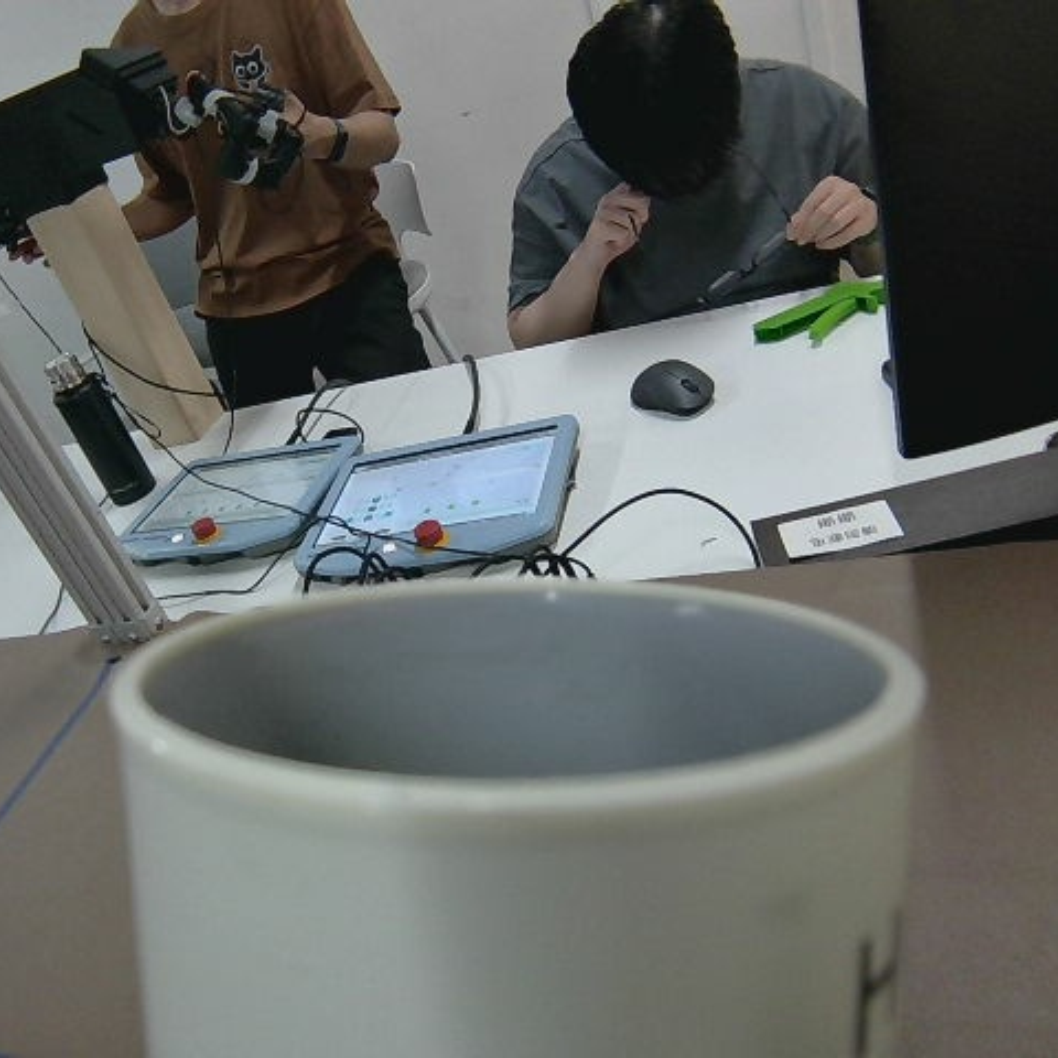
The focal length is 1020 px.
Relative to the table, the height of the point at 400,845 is 39.6 cm.
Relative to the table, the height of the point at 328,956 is 38.9 cm.
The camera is 45.6 cm above the table.
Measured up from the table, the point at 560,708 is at 35.3 cm.
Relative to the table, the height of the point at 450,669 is 36.3 cm.
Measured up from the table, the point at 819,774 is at 37.5 cm.
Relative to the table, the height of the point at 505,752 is 35.0 cm.
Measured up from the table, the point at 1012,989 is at 0.0 cm.
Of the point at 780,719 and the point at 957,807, the point at 780,719 is higher.
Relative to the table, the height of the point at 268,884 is 39.4 cm.
